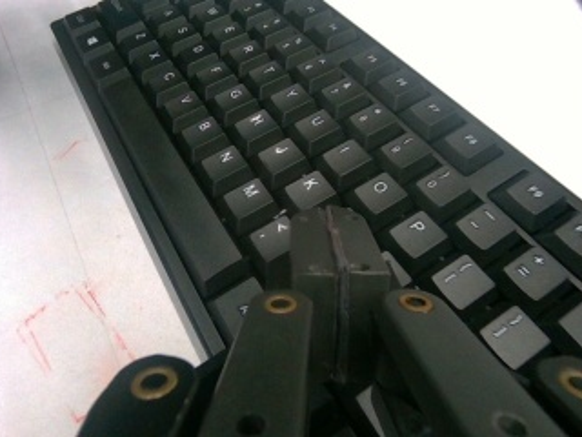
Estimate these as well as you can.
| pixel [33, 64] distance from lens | 215 mm |
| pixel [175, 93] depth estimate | 168 mm |
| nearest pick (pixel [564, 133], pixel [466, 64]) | Pixel [564, 133] |
